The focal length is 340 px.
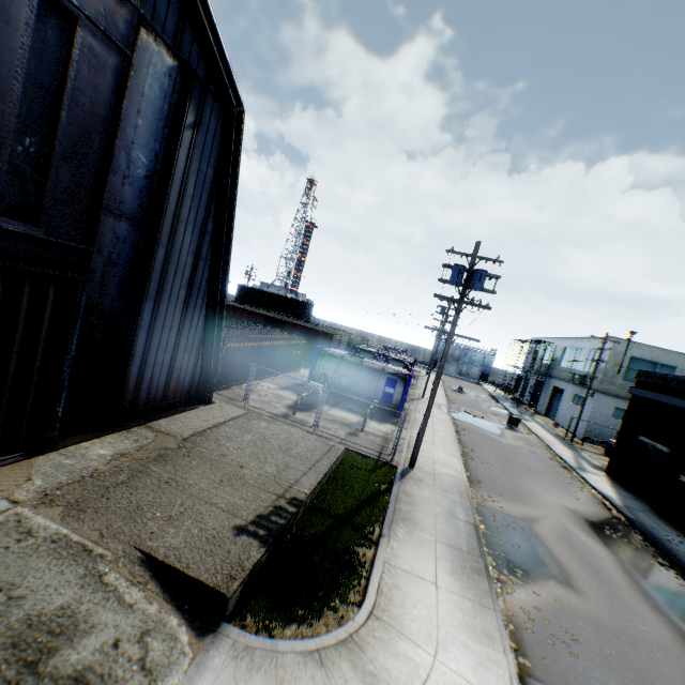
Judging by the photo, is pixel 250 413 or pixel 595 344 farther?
pixel 595 344

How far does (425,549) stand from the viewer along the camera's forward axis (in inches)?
371

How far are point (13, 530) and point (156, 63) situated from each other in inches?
420

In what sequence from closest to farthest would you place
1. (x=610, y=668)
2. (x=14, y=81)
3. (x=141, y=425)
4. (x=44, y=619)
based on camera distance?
1. (x=44, y=619)
2. (x=14, y=81)
3. (x=610, y=668)
4. (x=141, y=425)

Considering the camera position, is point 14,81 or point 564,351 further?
point 564,351

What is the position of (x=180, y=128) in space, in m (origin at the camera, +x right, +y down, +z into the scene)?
(-4.54, -5.98, 9.59)

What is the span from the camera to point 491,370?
66.1 meters

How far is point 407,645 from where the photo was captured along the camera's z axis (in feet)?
20.9

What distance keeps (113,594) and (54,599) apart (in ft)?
2.54

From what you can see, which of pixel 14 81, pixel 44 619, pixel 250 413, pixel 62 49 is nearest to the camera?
pixel 44 619

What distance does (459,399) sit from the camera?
127 ft

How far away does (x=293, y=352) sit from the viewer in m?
27.0

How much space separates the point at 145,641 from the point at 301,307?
4759 centimetres

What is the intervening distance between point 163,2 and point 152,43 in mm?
1026

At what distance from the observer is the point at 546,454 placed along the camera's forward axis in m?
24.4

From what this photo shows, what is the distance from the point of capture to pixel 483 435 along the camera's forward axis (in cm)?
2508

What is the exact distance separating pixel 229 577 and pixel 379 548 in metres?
4.21

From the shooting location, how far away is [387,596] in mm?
7422

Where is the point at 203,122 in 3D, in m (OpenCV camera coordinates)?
(-4.26, -6.76, 10.53)

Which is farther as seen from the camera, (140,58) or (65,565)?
(140,58)

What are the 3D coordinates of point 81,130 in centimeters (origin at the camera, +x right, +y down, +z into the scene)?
(-555, -452, 729)

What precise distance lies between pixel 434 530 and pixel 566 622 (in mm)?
3584

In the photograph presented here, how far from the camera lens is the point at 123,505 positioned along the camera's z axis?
7.29 metres
